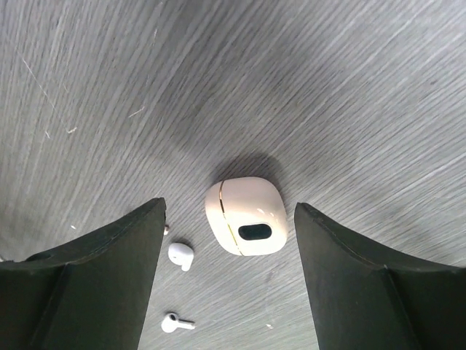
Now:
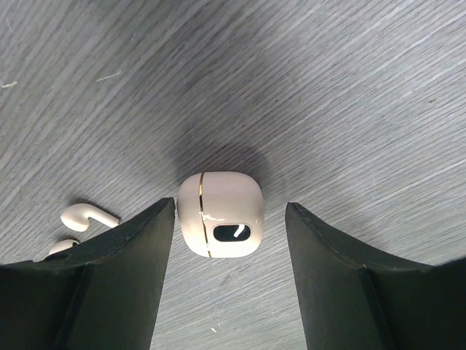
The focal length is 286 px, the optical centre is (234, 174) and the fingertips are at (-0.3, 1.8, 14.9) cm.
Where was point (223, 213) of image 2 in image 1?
[243, 214]
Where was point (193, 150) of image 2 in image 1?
[213, 162]
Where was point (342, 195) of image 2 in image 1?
[363, 188]
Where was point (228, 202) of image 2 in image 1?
[246, 204]
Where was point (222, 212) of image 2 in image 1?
[242, 213]
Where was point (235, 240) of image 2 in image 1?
[259, 238]
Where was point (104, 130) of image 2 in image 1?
[142, 154]
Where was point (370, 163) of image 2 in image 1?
[383, 153]
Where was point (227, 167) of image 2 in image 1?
[246, 173]
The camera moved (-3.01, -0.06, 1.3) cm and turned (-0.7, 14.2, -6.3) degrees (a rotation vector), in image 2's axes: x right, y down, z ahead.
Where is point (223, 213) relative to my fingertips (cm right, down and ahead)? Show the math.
Same point in image 1: (243, 214)
Lens distortion: small
Without the rotation = (243, 214) rotated by (0.7, -14.2, 6.3) degrees = (167, 208)
Disparity in x = 167 - 223 = -56 px
Pixels from centre = 167 - 234 = -67 px
Depth = (focal length × move right - pixels from centre × move ahead) / disparity = (286 × (-3.01) - (-67) × 1.3) / (-56) = (-860.86 - (-87.1)) / (-56) = -773.76 / (-56) = 13.8 cm
Right of the camera = (x - centre x) × depth / focal length = (223 - 234) × 13.8 / 286 = -0.5 cm
Down from the camera = (y - centre y) × depth / focal length = (213 - 174) × 13.8 / 286 = 1.9 cm
Offset = (right, down, depth) - fingertips = (-0.5, 1.9, 13.8) - (-0.3, 1.8, 14.9) = (-0.2, 0.1, -1.1) cm
If I closed now, would that point be between the fingertips? yes
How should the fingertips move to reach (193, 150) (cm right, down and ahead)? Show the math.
Same point in image 1: (213, 162)
Lens distortion: small
Without the rotation = (213, 162) rotated by (0.7, -14.2, 6.3) degrees = (141, 151)
Disparity in x = 141 - 193 = -52 px
Pixels from centre = 141 - 234 = -93 px
Depth = (focal length × move right - pixels from centre × move ahead) / disparity = (286 × (-3.01) - (-93) × 1.3) / (-52) = (-860.86 - (-120.9)) / (-52) = -739.96 / (-52) = 14.2 cm
Right of the camera = (x - centre x) × depth / focal length = (193 - 234) × 14.2 / 286 = -2.0 cm
Down from the camera = (y - centre y) × depth / focal length = (150 - 174) × 14.2 / 286 = -1.2 cm
Offset = (right, down, depth) - fingertips = (-2.0, -1.2, 14.2) - (-0.3, 1.8, 14.9) = (-1.7, -3.0, -0.7) cm
If I closed now, would that point be between the fingertips? no
